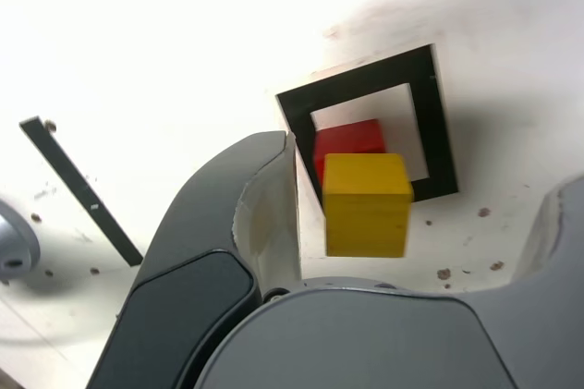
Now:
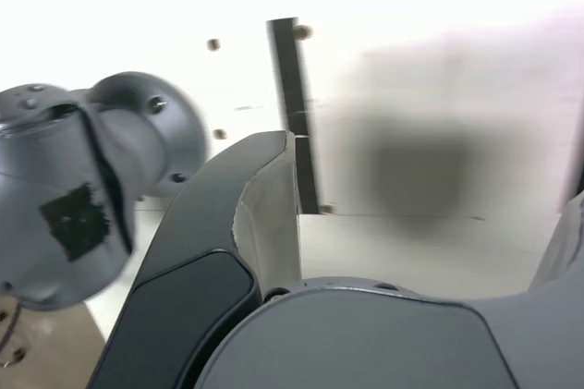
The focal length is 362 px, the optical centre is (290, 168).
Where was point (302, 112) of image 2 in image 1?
[85, 187]
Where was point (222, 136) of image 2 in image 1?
[38, 220]
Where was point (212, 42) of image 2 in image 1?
out of view
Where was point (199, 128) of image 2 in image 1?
[14, 219]
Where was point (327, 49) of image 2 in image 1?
[74, 135]
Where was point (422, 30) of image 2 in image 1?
[133, 104]
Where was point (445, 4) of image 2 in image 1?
[138, 81]
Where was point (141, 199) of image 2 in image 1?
[7, 282]
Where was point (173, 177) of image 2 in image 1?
[8, 263]
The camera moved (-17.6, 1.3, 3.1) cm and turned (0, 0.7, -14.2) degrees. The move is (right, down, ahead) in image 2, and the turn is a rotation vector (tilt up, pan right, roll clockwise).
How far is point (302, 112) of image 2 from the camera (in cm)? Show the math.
Match in image 1: (85, 187)
Lens distortion: small
Without the rotation = (85, 187) rotated by (0, -0.7, 14.2) degrees = (81, 135)
Parallax in x = 81 - 302 = -221 px
Pixels from centre = 81 - 290 = -209 px
Depth = (focal length * move right - pixels from centre * move ahead) / parallax = (362 * (-17.6) - (-209) * 3.1) / (-221) = (-6371.2 - (-647.9)) / (-221) = -5723.3 / (-221) = 25.9 cm
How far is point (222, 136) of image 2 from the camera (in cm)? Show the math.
Match in image 1: (38, 220)
Lens distortion: small
Without the rotation = (38, 220) rotated by (0, -0.7, 14.2) degrees = (26, 156)
Parallax in x = 26 - 222 = -196 px
Pixels from centre = 26 - 290 = -264 px
Depth = (focal length * move right - pixels from centre * move ahead) / parallax = (362 * (-17.6) - (-264) * 3.1) / (-196) = (-6371.2 - (-818.4)) / (-196) = -5552.8 / (-196) = 28.3 cm
